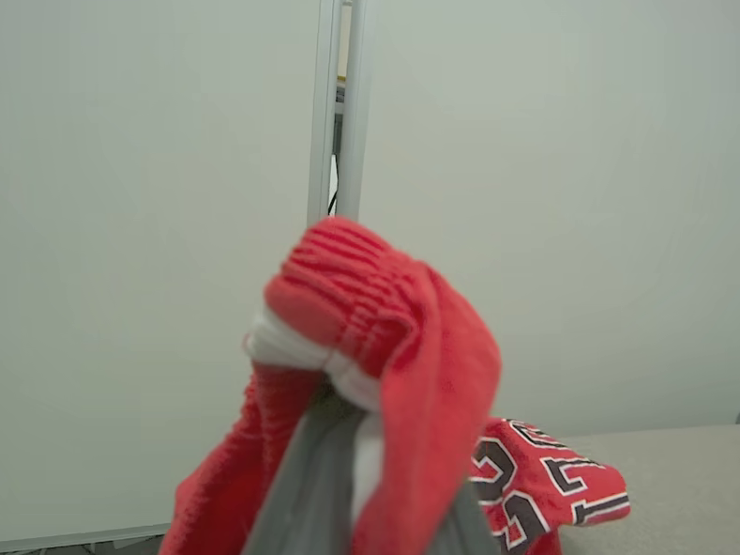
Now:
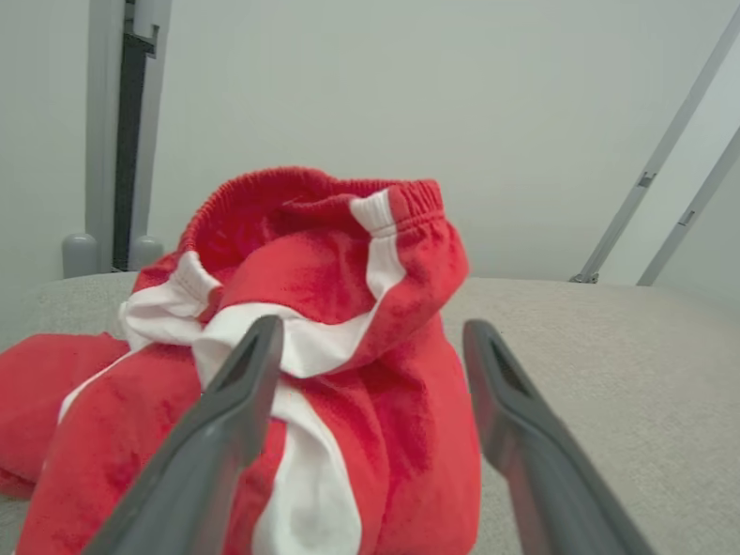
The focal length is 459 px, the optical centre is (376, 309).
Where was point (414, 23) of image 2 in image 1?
[533, 230]
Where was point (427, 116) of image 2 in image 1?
[556, 293]
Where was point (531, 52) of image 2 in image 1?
[637, 225]
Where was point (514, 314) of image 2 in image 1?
[678, 467]
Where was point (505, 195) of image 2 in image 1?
[644, 343]
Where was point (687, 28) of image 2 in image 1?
out of view
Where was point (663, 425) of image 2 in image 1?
out of view
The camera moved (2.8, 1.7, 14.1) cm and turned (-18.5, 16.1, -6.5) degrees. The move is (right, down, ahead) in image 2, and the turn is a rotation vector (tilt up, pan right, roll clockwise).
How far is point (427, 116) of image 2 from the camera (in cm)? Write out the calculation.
Match in image 1: (556, 293)
Lens distortion: small
With the camera's turn undone = (556, 293) rotated by (18.5, -16.1, 6.5) degrees = (433, 157)
Disparity in y = 157 - 116 = 41 px
Pixels from centre = 157 - 309 = -152 px
Depth = (focal length · move down - pixels from centre · move ahead) / disparity = (459 · 1.7 - (-152) · 14.1) / 41 = (780.3 - (-2143.2)) / 41 = 2923.5 / 41 = 71.3 cm
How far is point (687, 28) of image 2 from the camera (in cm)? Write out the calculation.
Match in image 1: out of view, so can't triangulate
Depth by eye ≈ 84.2 cm
